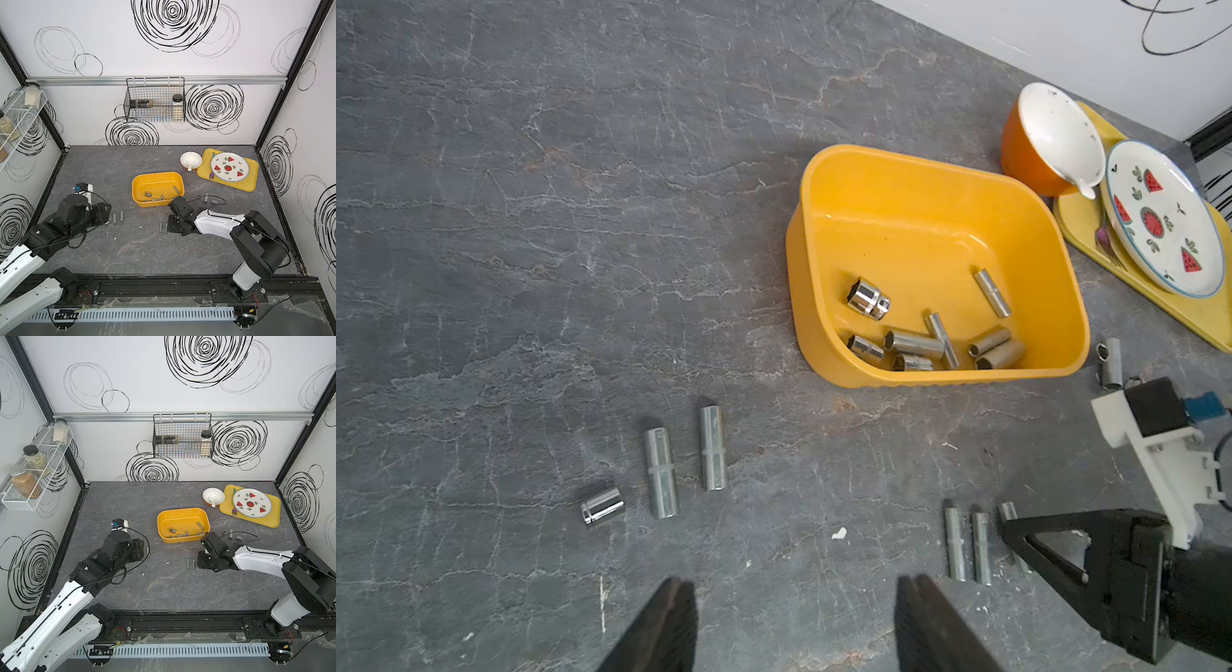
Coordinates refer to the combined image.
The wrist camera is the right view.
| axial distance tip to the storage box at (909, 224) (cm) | 34 |
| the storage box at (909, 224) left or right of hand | right |
